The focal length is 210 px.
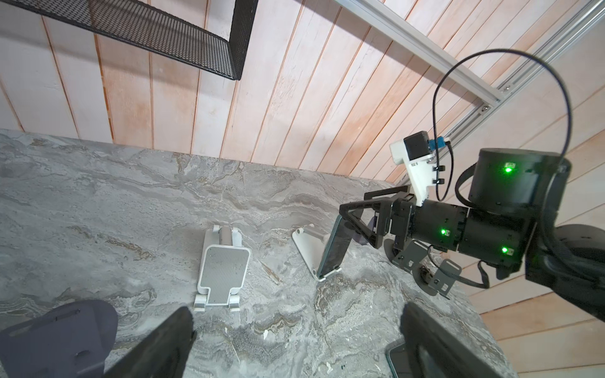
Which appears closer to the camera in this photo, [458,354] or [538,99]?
[458,354]

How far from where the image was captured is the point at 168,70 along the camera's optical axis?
36.7 cm

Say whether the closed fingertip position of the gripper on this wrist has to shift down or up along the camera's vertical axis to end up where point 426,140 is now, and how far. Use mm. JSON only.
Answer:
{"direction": "up", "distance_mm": 119}

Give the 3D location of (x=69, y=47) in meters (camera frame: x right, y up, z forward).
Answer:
(-0.332, 0.203, 0.311)

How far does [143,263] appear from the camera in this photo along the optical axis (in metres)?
0.326

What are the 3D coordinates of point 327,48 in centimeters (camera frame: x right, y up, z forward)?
(6.2, 27.0, 41.8)

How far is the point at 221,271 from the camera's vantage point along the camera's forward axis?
0.317 m

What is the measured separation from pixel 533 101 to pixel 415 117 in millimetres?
291

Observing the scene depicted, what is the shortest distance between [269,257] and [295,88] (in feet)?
1.102

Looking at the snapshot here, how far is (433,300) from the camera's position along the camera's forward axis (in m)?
0.548

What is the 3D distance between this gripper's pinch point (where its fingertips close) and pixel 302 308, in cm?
32.8

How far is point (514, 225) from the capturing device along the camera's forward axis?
0.777 feet

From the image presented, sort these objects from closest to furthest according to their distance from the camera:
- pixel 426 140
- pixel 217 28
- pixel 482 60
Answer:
pixel 426 140, pixel 217 28, pixel 482 60

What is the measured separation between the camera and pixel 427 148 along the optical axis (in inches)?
11.21

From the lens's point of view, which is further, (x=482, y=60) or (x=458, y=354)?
(x=482, y=60)

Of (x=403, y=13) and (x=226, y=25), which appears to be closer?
(x=226, y=25)

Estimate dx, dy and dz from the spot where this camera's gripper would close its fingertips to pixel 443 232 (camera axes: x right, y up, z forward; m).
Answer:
(0.193, 0.006, 0.182)

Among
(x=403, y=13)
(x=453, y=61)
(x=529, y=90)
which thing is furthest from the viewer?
(x=529, y=90)

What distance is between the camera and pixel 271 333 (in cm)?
34.3

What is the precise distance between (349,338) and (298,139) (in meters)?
0.430

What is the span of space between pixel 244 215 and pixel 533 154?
16.99 inches

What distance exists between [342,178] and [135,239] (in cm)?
56.2

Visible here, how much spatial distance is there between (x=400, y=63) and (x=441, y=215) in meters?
0.374

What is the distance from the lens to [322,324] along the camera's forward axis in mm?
387

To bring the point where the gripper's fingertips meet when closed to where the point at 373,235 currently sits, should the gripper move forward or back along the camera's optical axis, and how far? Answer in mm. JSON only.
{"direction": "forward", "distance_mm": 212}

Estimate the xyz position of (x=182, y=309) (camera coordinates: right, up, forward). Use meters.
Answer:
(-0.049, -0.046, 0.091)

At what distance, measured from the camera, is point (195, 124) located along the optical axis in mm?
448
